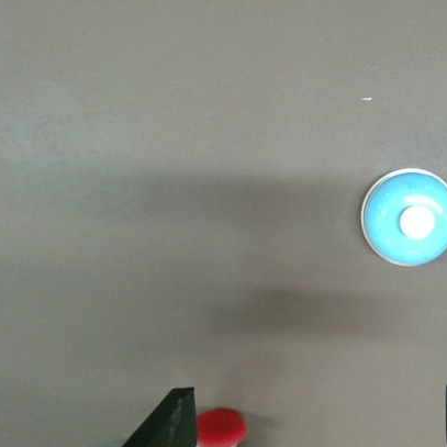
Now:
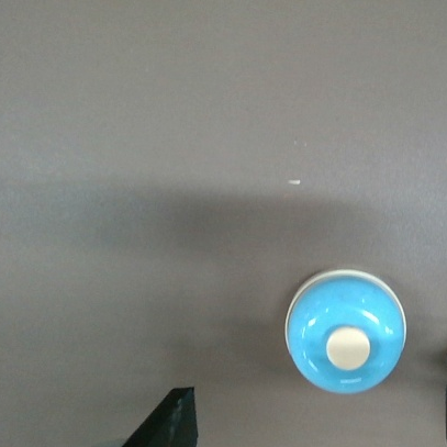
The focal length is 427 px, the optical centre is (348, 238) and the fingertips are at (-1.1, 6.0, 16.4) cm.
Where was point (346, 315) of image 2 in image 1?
[414, 199]
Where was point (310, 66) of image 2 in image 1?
[378, 0]
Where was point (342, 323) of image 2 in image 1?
[411, 204]
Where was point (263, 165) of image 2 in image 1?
[340, 85]
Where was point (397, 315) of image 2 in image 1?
out of view
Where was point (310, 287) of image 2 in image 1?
[382, 181]
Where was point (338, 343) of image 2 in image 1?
[409, 217]
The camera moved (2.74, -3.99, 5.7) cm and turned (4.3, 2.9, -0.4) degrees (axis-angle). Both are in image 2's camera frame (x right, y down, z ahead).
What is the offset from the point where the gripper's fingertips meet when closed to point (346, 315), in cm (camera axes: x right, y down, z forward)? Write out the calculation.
Match in image 1: (414, 199)
Lens distortion: small
Without the rotation = (414, 199) rotated by (-4.3, -2.9, 0.4) degrees = (392, 232)
Parallax in y = 232 - 315 = -83 px
Pixels from centre = 232 - 238 = -6 px
Depth = (focal length * move down - pixels from centre * move ahead) / parallax = (427 * (-3.99) - (-6) * 5.7) / (-83) = (-1703.73 - (-34.2)) / (-83) = -1669.53 / (-83) = 20.1 cm
Right of the camera = (x - centre x) * depth / focal length = (346 - 348) * 20.1 / 427 = -0.1 cm
Down from the camera = (y - centre y) * depth / focal length = (315 - 238) * 20.1 / 427 = 3.6 cm
From the fingertips = (right, down, depth) - fingertips = (-0.1, 3.6, 20.1) - (-1.1, 6.0, 16.4) = (1.0, -2.4, 3.7) cm
If I closed now, would that point be between the fingertips? no
